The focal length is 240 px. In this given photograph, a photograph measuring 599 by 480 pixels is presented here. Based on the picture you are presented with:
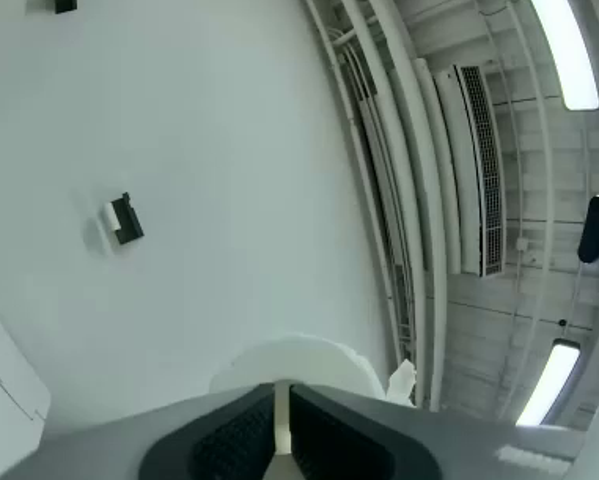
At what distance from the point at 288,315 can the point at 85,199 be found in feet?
3.981

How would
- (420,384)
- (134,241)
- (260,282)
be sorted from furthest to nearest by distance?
1. (420,384)
2. (260,282)
3. (134,241)

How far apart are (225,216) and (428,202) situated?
126.7 centimetres

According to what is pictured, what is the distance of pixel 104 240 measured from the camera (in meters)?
0.805

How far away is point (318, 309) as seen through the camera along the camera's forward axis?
1.568 meters

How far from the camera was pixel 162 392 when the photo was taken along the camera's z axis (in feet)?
2.996

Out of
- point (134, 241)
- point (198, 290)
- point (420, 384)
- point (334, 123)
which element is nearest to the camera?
point (134, 241)

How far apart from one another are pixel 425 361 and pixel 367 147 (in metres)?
1.953

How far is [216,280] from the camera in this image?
3.675 ft

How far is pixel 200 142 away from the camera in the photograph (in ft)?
3.502

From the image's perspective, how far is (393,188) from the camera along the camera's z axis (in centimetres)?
173.6

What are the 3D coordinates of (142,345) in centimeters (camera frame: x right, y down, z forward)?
(-71.3, 46.2, 87.7)

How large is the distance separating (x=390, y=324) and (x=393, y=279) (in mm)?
578

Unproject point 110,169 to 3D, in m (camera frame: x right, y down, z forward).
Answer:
(-0.776, -0.320, 0.822)

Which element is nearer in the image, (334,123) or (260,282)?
(260,282)

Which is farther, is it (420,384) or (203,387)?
(420,384)

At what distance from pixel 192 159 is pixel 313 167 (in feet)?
2.490

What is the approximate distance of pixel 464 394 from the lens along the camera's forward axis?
2025 millimetres

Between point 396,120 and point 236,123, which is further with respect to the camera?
point 396,120

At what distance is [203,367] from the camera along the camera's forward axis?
1.056 metres

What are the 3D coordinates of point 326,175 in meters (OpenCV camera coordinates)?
(0.180, -0.435, 1.593)

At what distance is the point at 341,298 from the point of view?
5.643 ft

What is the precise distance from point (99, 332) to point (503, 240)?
234.4 cm
